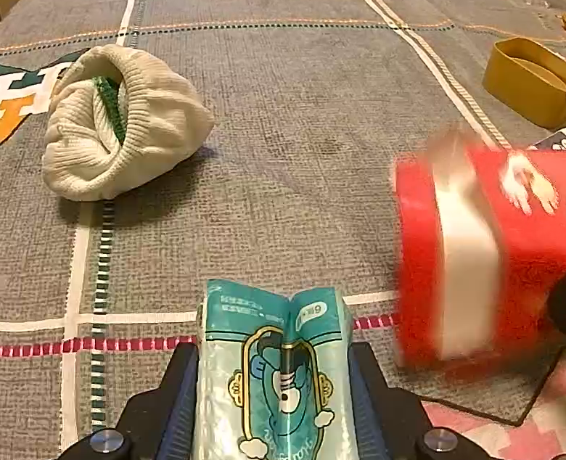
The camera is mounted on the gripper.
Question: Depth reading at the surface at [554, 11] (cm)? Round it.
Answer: It's roughly 43 cm from the lens.

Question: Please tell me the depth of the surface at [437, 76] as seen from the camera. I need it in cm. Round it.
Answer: Roughly 27 cm from the viewpoint.

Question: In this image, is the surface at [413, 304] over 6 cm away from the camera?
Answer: yes

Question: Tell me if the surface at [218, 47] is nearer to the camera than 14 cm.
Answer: no

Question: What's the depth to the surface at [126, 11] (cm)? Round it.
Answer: 32 cm.

